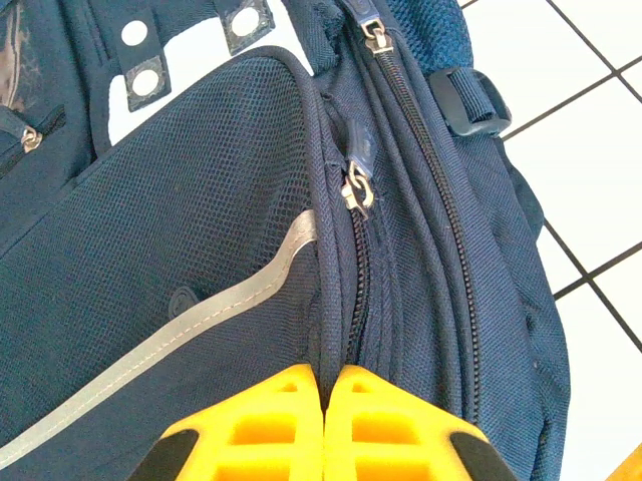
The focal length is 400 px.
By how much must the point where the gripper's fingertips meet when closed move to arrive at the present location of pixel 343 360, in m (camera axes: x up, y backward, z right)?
(0.006, -0.002, 0.005)

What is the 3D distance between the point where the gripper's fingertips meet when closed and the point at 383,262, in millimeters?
41

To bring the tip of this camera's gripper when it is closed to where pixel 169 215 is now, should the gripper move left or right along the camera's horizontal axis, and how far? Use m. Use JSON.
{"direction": "left", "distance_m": 0.059}

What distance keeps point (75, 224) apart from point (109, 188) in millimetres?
24

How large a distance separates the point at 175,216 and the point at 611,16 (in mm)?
319

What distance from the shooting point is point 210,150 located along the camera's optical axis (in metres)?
0.142

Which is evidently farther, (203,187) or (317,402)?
(203,187)

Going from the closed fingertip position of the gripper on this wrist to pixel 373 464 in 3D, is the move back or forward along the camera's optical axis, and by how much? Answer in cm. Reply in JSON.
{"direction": "back", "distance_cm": 3.6}

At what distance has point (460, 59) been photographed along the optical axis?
176mm

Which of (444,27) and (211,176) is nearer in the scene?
(211,176)

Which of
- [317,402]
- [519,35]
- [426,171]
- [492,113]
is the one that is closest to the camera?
[317,402]

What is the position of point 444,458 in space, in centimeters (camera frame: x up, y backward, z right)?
(-3.1, -5.7, 1.8)

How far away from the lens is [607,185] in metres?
0.248

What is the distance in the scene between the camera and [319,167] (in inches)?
4.28

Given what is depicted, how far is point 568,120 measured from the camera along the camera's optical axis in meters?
0.260

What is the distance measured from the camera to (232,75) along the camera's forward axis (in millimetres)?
136

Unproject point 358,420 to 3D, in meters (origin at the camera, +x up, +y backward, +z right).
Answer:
(-0.032, -0.070, 0.007)

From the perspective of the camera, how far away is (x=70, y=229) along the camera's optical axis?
16.7 centimetres

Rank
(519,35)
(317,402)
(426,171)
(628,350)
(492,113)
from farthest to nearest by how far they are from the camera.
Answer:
(519,35) → (628,350) → (492,113) → (426,171) → (317,402)

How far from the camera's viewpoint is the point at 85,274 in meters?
0.167

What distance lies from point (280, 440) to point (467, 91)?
6.04 inches

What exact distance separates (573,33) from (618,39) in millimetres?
28

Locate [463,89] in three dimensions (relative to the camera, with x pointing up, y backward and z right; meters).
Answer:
(0.065, -0.166, 0.061)

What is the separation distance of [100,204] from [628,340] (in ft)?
0.938

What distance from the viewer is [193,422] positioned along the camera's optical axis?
0.067 m

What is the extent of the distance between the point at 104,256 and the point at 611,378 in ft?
0.895

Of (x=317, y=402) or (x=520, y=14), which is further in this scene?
(x=520, y=14)
